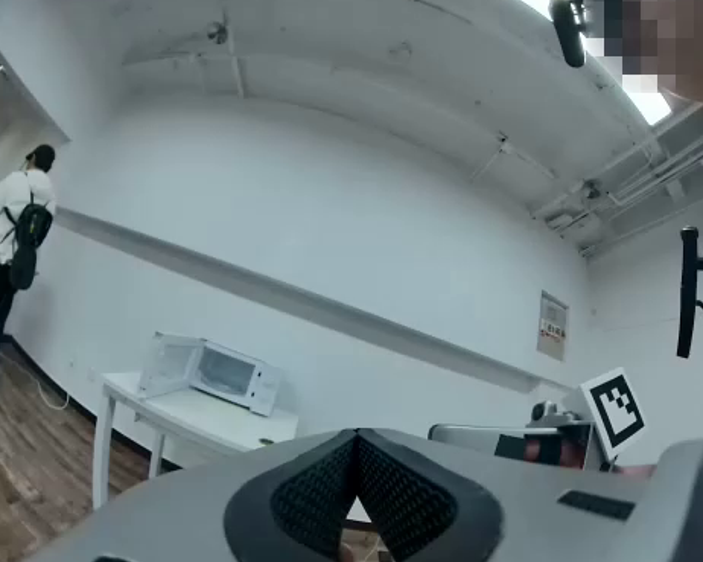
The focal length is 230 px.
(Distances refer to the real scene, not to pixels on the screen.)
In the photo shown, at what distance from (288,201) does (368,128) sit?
109.3cm

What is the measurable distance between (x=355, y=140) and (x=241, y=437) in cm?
217.0

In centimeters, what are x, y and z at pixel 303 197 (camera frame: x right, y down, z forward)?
(-33.6, -59.7, 159.6)

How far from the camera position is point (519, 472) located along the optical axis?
0.048 m

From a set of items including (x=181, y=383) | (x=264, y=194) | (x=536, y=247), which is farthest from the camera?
(x=536, y=247)

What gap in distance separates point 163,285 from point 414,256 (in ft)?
5.923

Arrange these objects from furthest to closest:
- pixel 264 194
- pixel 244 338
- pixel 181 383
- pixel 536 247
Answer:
pixel 536 247
pixel 264 194
pixel 244 338
pixel 181 383

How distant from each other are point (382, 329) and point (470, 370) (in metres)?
0.768

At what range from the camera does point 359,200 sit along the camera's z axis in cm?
165.9

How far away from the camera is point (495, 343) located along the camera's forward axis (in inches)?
58.54

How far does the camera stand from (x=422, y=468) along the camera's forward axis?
5.9 centimetres

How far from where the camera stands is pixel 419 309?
146.0 centimetres

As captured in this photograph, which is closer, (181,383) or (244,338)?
(181,383)

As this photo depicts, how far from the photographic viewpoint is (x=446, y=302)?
59.62 inches

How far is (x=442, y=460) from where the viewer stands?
6.3 centimetres

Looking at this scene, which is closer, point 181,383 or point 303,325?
point 181,383

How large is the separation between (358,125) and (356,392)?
2.213 metres

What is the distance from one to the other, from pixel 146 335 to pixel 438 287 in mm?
2077

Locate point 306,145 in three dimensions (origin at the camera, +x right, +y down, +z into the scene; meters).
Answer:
(-0.362, -1.114, 1.768)

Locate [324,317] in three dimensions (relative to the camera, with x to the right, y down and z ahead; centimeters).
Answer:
(-17.7, 24.0, 149.4)

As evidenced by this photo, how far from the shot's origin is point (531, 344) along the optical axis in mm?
1546

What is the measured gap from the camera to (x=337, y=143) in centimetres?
182.1

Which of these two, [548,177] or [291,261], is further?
[548,177]
